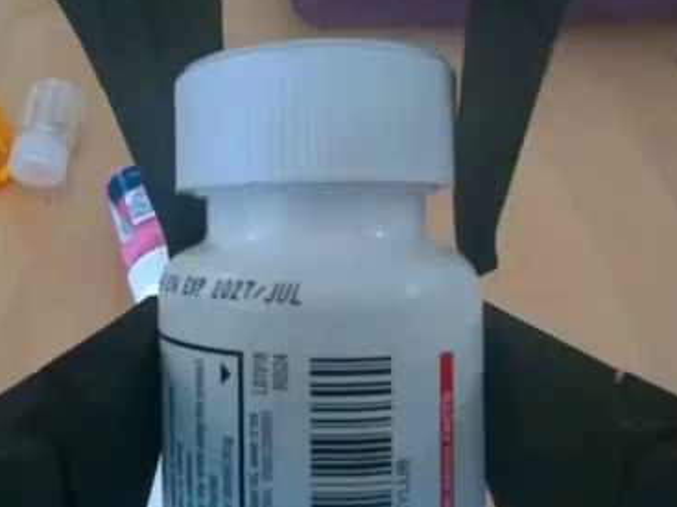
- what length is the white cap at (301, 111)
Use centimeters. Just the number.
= 4.1
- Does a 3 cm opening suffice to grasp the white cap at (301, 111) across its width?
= Yep.
